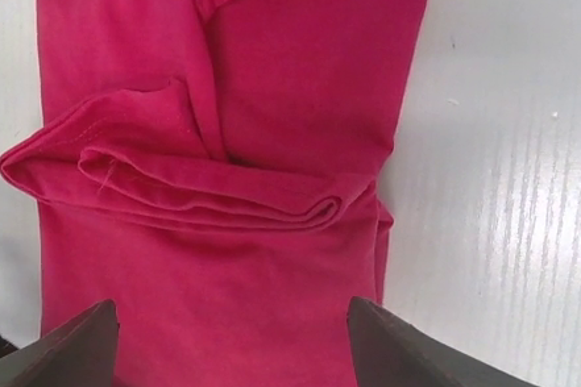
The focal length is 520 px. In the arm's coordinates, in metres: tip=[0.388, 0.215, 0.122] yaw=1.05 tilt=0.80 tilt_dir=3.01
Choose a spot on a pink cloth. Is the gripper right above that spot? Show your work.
Pink cloth: at (227, 65)
Going straight down, the gripper lands at: (307, 255)
Error right in the image ≈ -0.039 m
Error up in the image ≈ 0.090 m
Image right, in the arm's axes = (cos(yaw), sin(yaw)) = (cos(1.05), sin(1.05)) = (0.498, 0.867)
Image up, in the arm's axes = (-sin(yaw), cos(yaw)) = (-0.867, 0.498)
Move = error right × image right + error up × image up = -0.039 × (0.498, 0.867) + 0.090 × (-0.867, 0.498) = (-0.097, 0.011) m
New position = tip + move = (0.388, 0.215) + (-0.097, 0.011) = (0.291, 0.226) m
Distance to move = √((-0.097)² + 0.011²) = 0.098 m
Lined up (within 0.02 m)? 0.098 ≥ 0.02, so no
